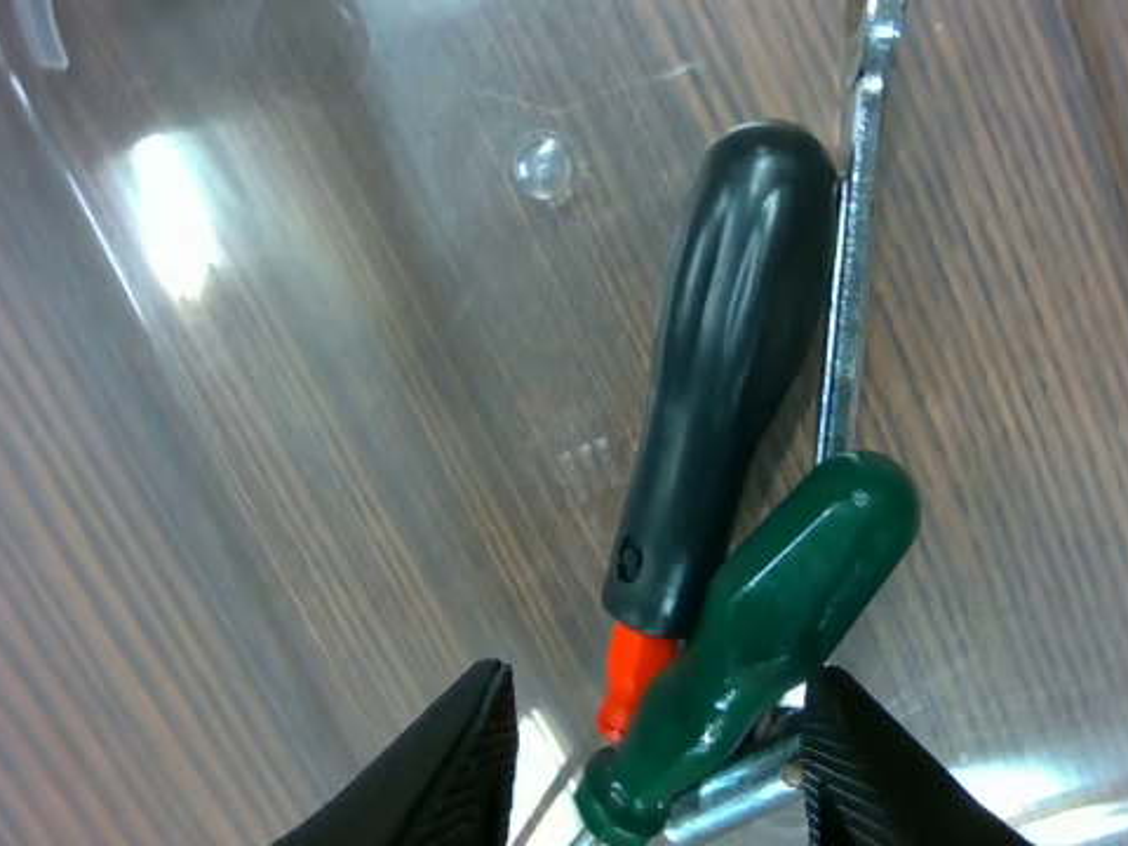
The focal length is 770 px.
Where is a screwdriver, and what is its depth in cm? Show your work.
Pixel: (753, 257)
Opposite edges: (668, 664), (781, 126)
Size in pixels = sqrt((781 - 668)**2 + (664 - 126)**2) = 550 px
Physical size ~ 8.1 cm
Depth = focal length * physical size / size in pixels = 770 * 8.1 / 550 = 11.3 cm
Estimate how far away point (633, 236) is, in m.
0.125
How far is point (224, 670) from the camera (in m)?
0.153
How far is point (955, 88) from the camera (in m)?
0.115
